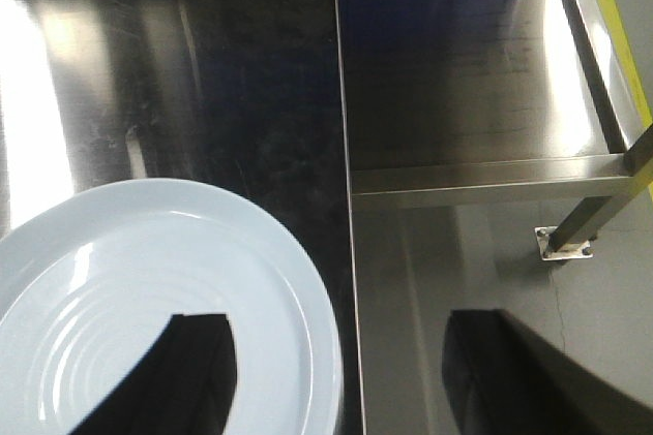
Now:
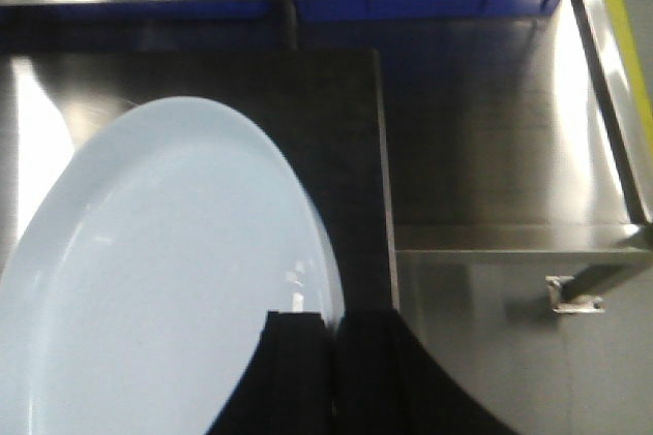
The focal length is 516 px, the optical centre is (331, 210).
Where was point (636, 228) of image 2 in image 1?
[616, 157]
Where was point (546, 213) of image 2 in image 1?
[529, 150]
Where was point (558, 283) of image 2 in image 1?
[546, 233]
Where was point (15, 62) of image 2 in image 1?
out of view
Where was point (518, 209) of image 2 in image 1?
[501, 147]
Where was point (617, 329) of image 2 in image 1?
[608, 278]
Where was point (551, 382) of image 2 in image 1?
[544, 333]
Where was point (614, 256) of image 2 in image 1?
[597, 184]
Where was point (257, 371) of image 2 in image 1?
on the gripper
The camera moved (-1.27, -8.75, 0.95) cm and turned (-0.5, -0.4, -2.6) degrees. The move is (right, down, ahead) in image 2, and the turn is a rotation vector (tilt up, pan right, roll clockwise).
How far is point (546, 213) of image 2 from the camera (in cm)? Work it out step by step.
Match in image 1: (529, 150)
Lens distortion: small
With the camera's turn undone = (529, 150) rotated by (0.5, 0.4, 2.6) degrees = (536, 154)
Shift in y = 154 − 213 = -59 px
Pixels from centre = 154 − 210 = -56 px
Depth = (focal length × move down − pixels from centre × move ahead) / shift = (516 × (-8.75) − (-56) × 0.95) / (-59) = (-4515 − (-53.2)) / (-59) = -4461.8 / (-59) = 75.6 cm
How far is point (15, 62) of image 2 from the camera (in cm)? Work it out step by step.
Match in image 1: out of view, so can't triangulate
Estimated depth ≈ 37.1 cm
